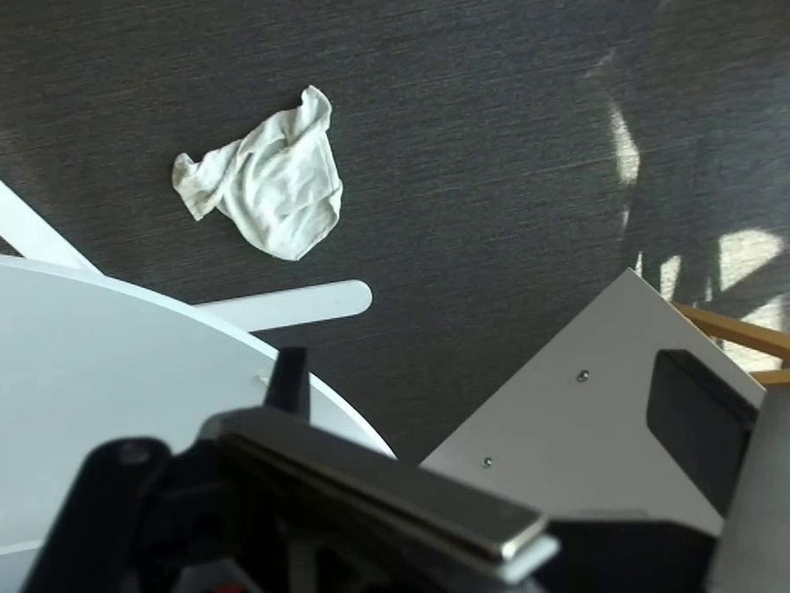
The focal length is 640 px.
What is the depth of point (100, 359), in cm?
55.4
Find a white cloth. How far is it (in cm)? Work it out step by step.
Position in the image: (267, 178)
Edge pixels: (247, 137), (308, 251)
Apparent size = √((308 - 247)² + (251 - 137)²) = 129 px
Real size ≈ 26.1 cm
Depth = focal length × real size / apparent size = 640 × 26.1 / 129 = 129.5 cm
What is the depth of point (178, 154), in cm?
124.2
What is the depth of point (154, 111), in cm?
120.3
